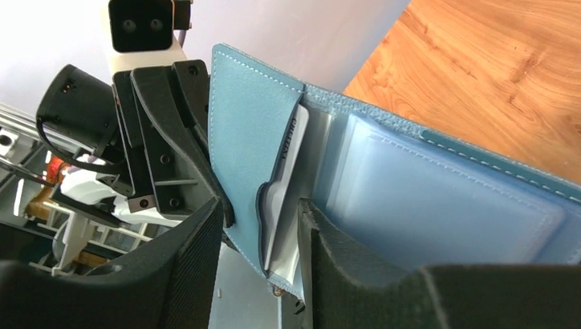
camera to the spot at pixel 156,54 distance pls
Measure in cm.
24.6 cm

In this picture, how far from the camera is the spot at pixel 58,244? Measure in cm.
72.3 cm

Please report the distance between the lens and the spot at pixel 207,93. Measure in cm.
23.0 cm

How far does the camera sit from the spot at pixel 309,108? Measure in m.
0.131 m

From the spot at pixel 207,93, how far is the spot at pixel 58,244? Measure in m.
0.701 m

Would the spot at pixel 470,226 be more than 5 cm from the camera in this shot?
Yes

